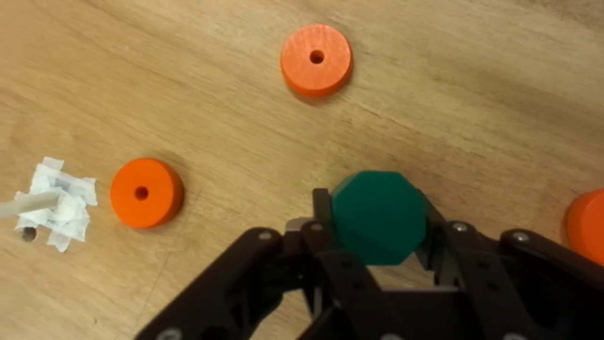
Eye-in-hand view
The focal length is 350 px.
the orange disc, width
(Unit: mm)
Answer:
37 mm.
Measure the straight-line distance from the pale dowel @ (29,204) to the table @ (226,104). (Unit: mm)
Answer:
111 mm.
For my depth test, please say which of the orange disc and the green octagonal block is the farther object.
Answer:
The orange disc.
